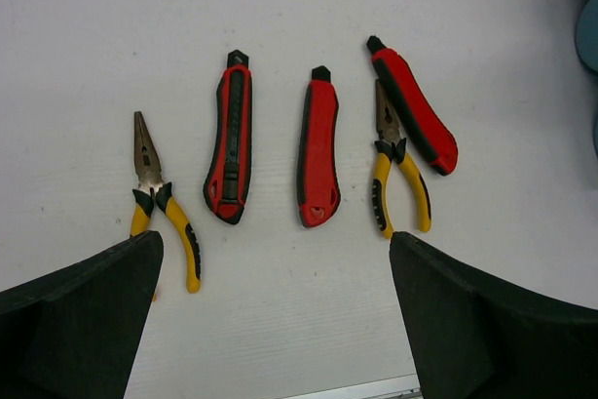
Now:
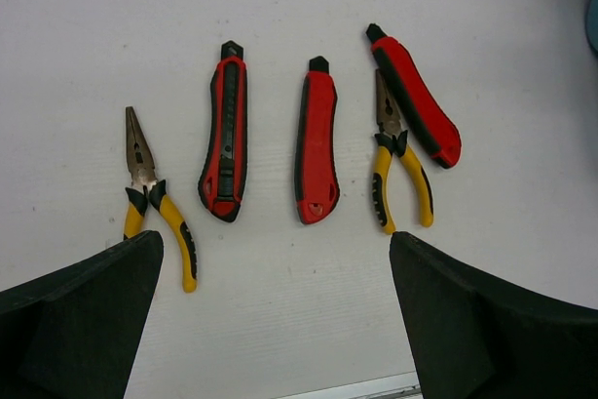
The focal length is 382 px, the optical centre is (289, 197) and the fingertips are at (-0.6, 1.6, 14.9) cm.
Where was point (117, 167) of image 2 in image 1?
[125, 169]
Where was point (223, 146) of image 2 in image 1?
[228, 151]
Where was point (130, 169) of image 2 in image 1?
[137, 171]
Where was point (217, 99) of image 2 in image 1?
[223, 106]
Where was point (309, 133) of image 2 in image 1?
[311, 139]
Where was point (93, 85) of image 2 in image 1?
[104, 90]
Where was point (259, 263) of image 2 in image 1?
[261, 265]
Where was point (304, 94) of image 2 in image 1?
[306, 101]
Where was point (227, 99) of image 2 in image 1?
[232, 105]
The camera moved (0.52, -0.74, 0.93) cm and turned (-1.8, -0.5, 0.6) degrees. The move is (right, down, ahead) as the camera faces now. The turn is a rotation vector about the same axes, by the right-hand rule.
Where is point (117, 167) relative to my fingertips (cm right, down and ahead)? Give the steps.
Same point in image 1: (125, 169)
Lens distortion: small, but there's too little parallax to triangulate reliably
Estimated depth ≈ 32.0 cm
Right of the camera ≈ -14.6 cm
Down from the camera ≈ -2.6 cm
Offset = (right, down, depth) − fingertips = (-14.6, -2.6, 32.0) − (-0.6, 1.6, 14.9) = (-14.0, -4.2, 17.1) cm
Between the fingers? no
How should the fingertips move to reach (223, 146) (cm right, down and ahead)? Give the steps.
Same point in image 1: (228, 151)
Lens distortion: small
Without the rotation = (228, 151) rotated by (1.8, 0.5, -0.6) degrees = (231, 139)
Shift in x = 231 − 223 = 8 px, too small to triangulate
Estimated depth ≈ 32.1 cm
Right of the camera = (x − centre x) × depth ÷ focal length = (223 − 289) × 32.1 ÷ 382 = -5.5 cm
Down from the camera = (y − centre y) × depth ÷ focal length = (146 − 197) × 32.1 ÷ 382 = -4.3 cm
Offset = (right, down, depth) − fingertips = (-5.5, -4.3, 32.1) − (-0.6, 1.6, 14.9) = (-4.9, -5.9, 17.2) cm
Between the fingers? no
